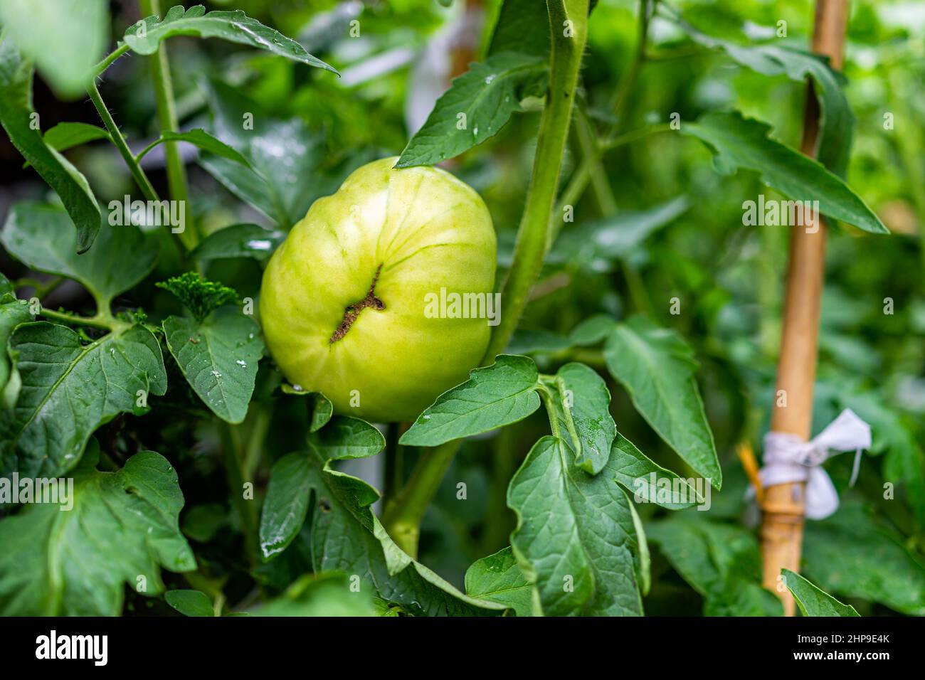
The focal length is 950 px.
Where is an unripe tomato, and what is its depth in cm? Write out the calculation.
Position in the image: (380, 291)
Edges: (330, 399), (440, 169)
Span in the image = √((440 − 330)² + (399 − 169)²) = 255 px
Physical span ≈ 9.2 cm
Distance from the camera = focal length × physical span / span in the image = 950 × 9.2 / 255 = 34.3 cm
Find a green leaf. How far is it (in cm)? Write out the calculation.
Position in the image: (376, 550)
Edges: (309, 461), (470, 615)
Span in the image = √((470 − 309)² + (615 − 461)²) = 223 px
Physical span ≈ 8.0 cm
Distance from the camera = focal length × physical span / span in the image = 950 × 8.0 / 223 = 34.1 cm
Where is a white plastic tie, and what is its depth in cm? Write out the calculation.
Position in the image: (812, 458)
Edges: (764, 486), (869, 425)
Span in the image = √((869 − 764)² + (486 − 425)²) = 121 px
Physical span ≈ 5.4 cm
Distance from the camera = focal length × physical span / span in the image = 950 × 5.4 / 121 = 42.4 cm
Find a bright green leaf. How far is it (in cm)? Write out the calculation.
Position in the image: (779, 166)
Edges: (697, 120), (888, 231)
Span in the image = √((888 − 697)² + (231 − 120)²) = 221 px
Physical span ≈ 8.9 cm
Distance from the camera = focal length × physical span / span in the image = 950 × 8.9 / 221 = 38.3 cm
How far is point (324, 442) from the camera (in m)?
0.354
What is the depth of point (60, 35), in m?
0.261
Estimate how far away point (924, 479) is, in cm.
45.5
